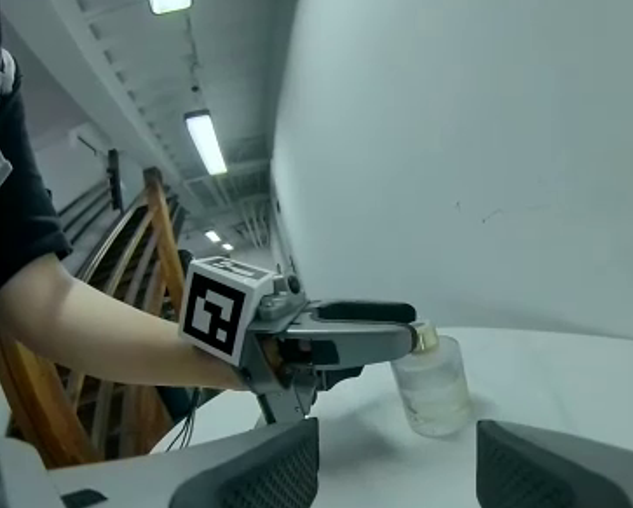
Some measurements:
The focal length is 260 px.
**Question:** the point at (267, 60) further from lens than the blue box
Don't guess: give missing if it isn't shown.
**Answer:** missing

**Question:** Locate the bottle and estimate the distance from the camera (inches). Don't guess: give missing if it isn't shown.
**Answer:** (436, 384), 7.7 in

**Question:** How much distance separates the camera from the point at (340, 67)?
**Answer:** The distance between the lens and the point at (340, 67) is 33.1 in.

